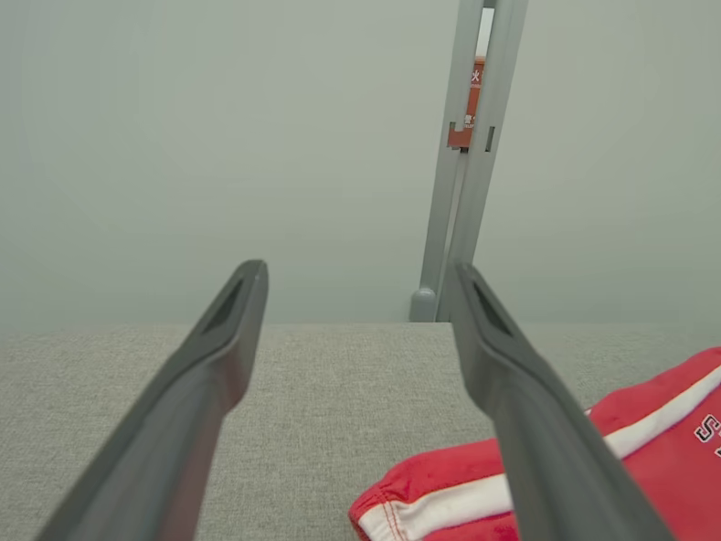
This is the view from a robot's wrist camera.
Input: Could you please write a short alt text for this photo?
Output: A gripper's two grey fingers reach over a grey textured surface with a red and white garment at the lower right.
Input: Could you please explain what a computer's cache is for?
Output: A cache keeps recently or frequently used data close at hand so that it can be accessed more quickly.
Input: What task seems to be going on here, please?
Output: Possibly handling or folding clothing
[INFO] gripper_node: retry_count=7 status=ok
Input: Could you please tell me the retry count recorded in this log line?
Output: The retry count recorded in the log line is 7.
Input: Depth to the metal post @ (466, 166), please. Answer in mm.
Output: 637
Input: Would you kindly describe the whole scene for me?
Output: Two grey gripper fingers extend over a grey, fabric-like surface, with a red garment with white stripes lying at the lower right. Behind the surface are pale, plain panels with upright grey posts between them. A bit of an orange-red object shows through the narrow gap between the posts.
Input: If I'm looking through this camera, how far away is the garment @ (673, 487) (mm)?
Output: 241
